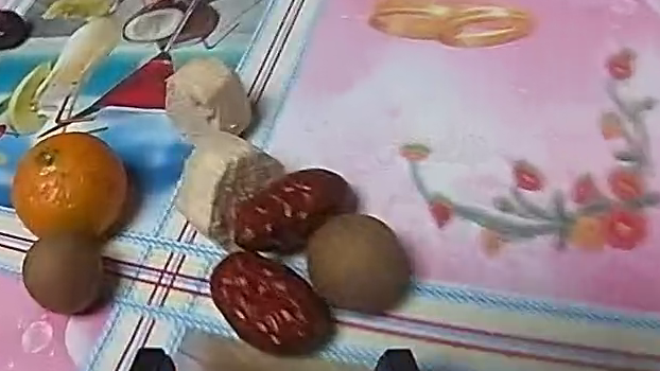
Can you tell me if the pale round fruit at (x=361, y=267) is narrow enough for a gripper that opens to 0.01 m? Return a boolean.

false

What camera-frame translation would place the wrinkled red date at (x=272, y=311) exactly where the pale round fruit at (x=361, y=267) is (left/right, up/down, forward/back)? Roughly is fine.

right: 0.02 m, up: 0.01 m, back: 0.00 m

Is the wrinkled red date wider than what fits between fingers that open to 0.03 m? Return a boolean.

false

